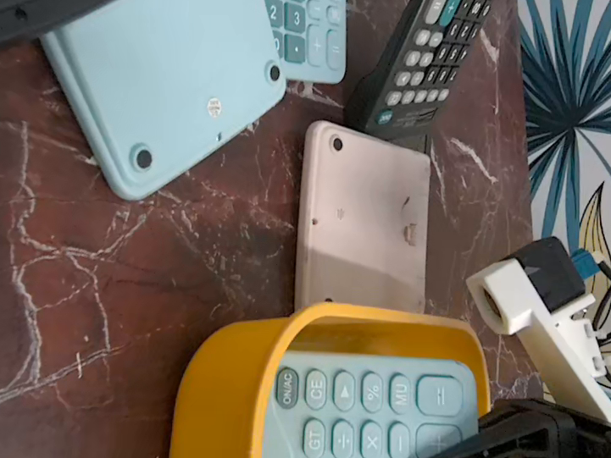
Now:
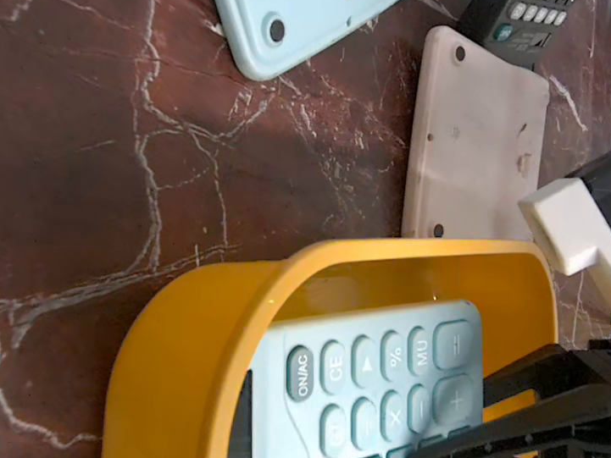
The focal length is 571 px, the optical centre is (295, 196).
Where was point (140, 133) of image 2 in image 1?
[17, 264]
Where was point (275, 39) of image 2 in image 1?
[143, 166]
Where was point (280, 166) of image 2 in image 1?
[161, 269]
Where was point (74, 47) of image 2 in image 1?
out of view
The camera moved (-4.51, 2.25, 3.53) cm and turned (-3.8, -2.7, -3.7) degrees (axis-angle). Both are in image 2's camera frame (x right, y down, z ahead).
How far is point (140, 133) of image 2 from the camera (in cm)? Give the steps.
In image 1: (17, 264)
Lens distortion: small
With the camera's turn undone = (17, 264) rotated by (3.8, 2.7, 3.7) degrees = (48, 208)
Parallax in x = 48 − 140 = -92 px
Pixels from centre = 48 − 295 = -247 px
Depth = (focal length × move right − pixels from centre × move ahead) / parallax = (571 × (-4.51) − (-247) × 3.53) / (-92) = (-2575.21 − (-871.91)) / (-92) = -1703.3 / (-92) = 18.5 cm
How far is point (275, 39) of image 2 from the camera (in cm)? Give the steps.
In image 1: (143, 166)
Lens distortion: small, but non-square pixels can throw off triangulation
Depth by eye ≈ 21.4 cm
